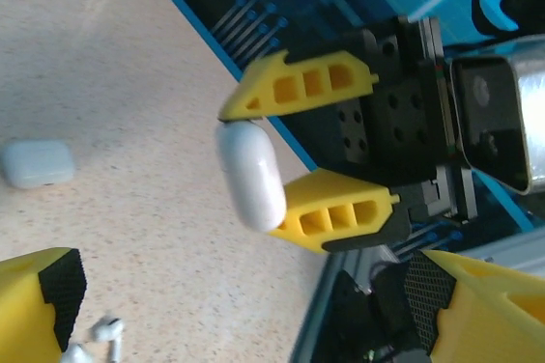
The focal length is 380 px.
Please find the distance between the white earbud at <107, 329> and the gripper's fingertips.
Measured at the fingertips, my distance to the white earbud at <107, 329> is 25.9 centimeters.
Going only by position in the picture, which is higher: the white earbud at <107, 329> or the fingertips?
The fingertips are higher in the picture.
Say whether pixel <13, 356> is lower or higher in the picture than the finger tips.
Pixel <13, 356> is lower in the picture.
